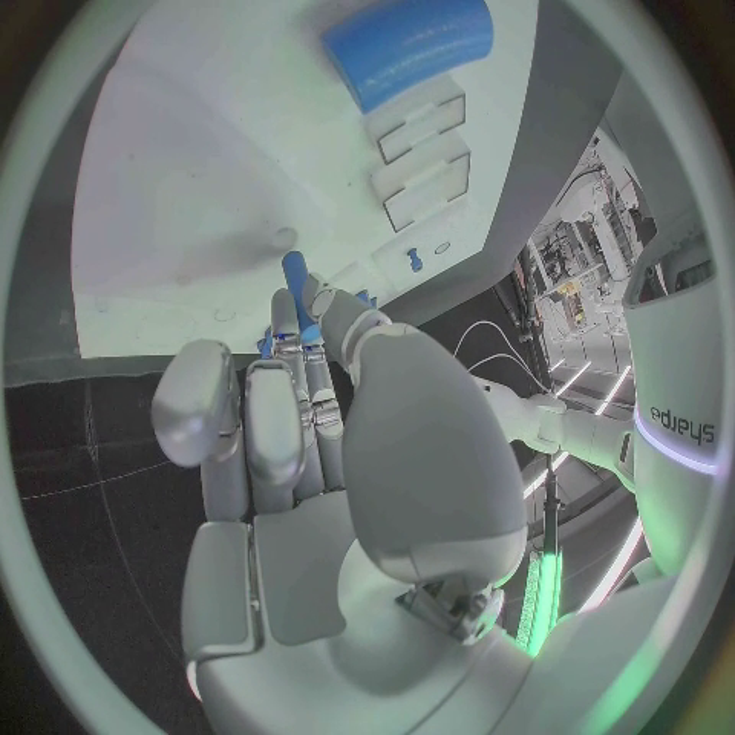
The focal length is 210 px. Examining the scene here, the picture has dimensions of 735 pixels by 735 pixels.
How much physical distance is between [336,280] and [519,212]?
0.282m

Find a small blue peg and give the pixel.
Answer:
[294,276]

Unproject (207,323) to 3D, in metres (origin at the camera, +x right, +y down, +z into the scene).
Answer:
(-0.158, -0.035, 0.178)

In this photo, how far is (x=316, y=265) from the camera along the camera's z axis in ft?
0.600

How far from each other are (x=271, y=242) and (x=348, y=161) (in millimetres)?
72

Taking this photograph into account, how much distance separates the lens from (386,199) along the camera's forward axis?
0.382 ft

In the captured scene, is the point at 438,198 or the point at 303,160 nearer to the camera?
the point at 303,160

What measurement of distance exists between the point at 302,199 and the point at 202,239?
68mm

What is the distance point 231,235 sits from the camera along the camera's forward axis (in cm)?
11.0

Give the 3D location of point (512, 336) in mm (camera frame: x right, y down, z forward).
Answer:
(564, -88, 637)

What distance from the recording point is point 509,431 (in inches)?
13.39

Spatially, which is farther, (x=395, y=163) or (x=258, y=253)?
(x=258, y=253)

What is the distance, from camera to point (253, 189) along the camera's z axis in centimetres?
9.1

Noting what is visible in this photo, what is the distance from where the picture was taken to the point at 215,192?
8.0 centimetres

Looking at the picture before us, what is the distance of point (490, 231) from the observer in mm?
248

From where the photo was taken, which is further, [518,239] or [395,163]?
[518,239]

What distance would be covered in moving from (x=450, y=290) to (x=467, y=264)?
0.116 metres

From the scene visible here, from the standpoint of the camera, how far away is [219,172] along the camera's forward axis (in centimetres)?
7.2
